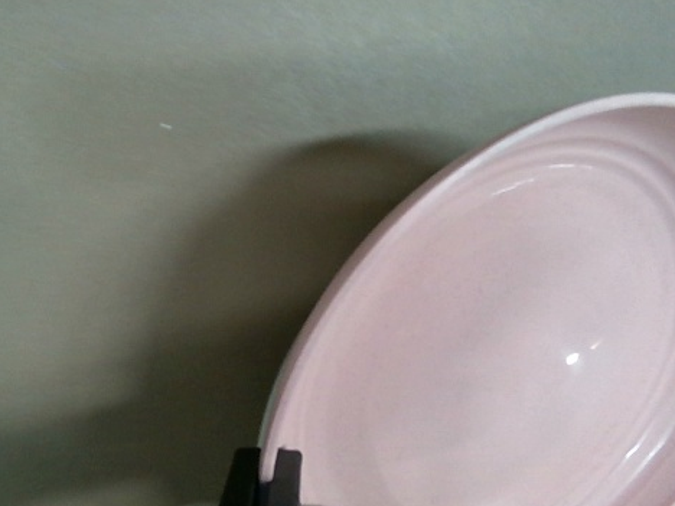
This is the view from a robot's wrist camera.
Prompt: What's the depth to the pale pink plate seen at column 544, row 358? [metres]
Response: 0.210 m

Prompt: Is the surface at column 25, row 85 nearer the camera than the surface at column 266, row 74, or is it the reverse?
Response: the surface at column 25, row 85

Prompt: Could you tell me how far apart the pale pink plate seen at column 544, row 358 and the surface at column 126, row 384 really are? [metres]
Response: 0.150 m

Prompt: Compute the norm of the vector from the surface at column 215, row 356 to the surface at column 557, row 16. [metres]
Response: 0.175 m

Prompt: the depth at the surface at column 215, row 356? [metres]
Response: 0.191 m

